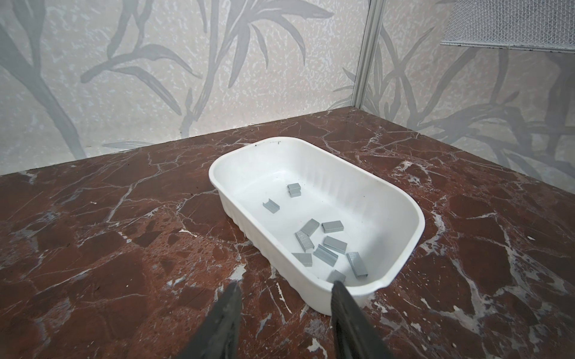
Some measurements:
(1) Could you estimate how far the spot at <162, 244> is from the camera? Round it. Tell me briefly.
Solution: Roughly 0.25 metres.
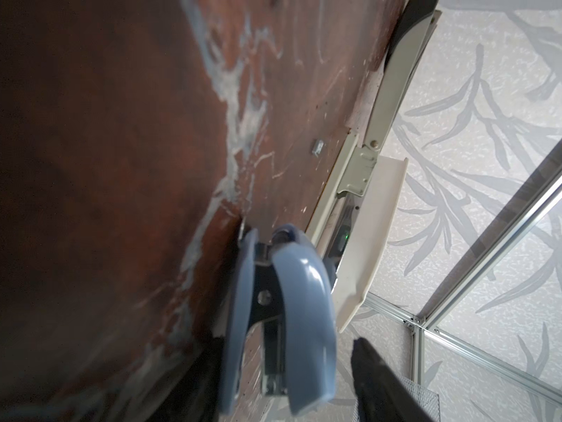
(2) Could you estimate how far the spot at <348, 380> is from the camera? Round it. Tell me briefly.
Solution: Roughly 0.70 metres.
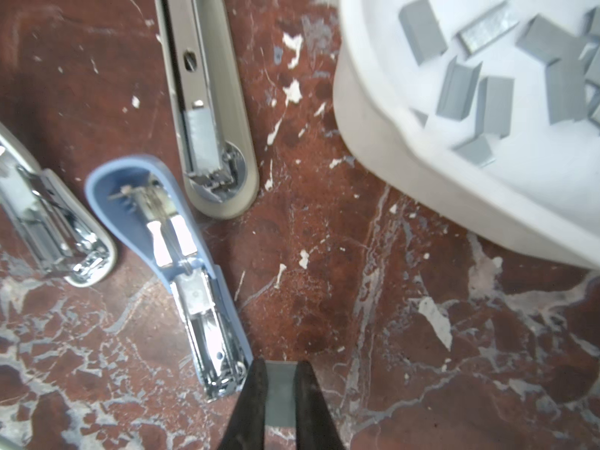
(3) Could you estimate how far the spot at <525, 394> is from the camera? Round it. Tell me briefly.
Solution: Roughly 0.14 metres.
